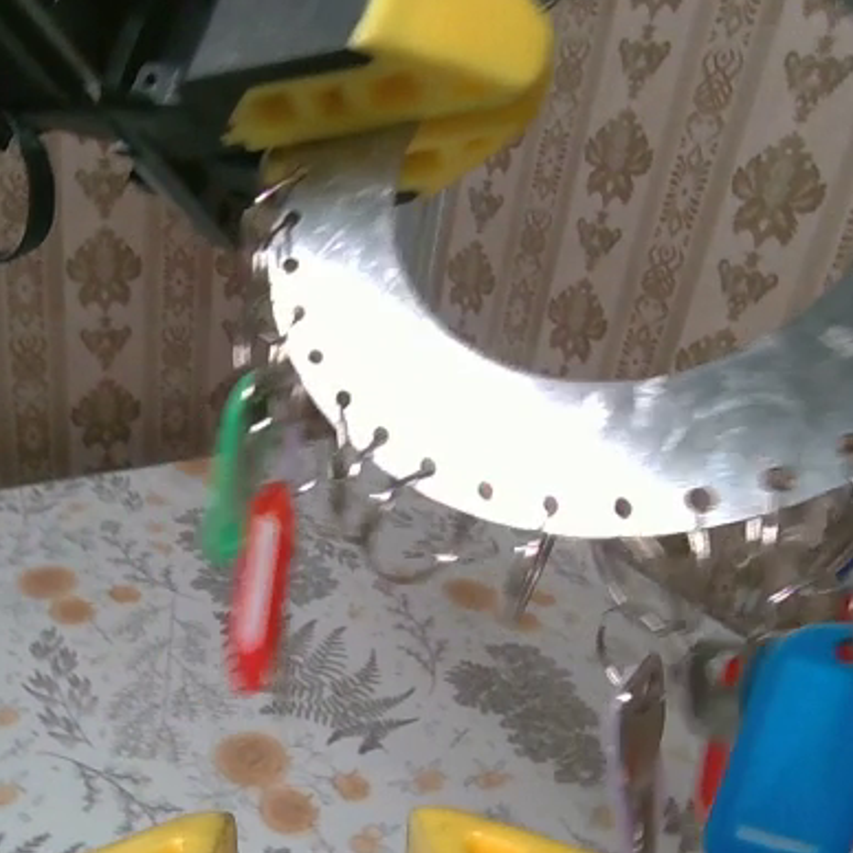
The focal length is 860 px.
<question>Reading the picture as a north-up map, is the red-tagged key seen at (258, 579) further north than the blue-tagged key seen at (803, 766)?</question>
<answer>Yes</answer>
<question>To set a cup at the far left of the pair in the image, next to which object should it go, the red-tagged key seen at (258, 579) or the blue-tagged key seen at (803, 766)?</question>
<answer>The red-tagged key</answer>
<question>After a horizontal flip of the image, would the red-tagged key seen at (258, 579) sit on the right side of the blue-tagged key seen at (803, 766)?</question>
<answer>Yes</answer>
<question>Measuring distance in pixels from the image's bottom edge, which of the blue-tagged key seen at (803, 766) or the red-tagged key seen at (258, 579) is closer?</question>
<answer>The blue-tagged key</answer>
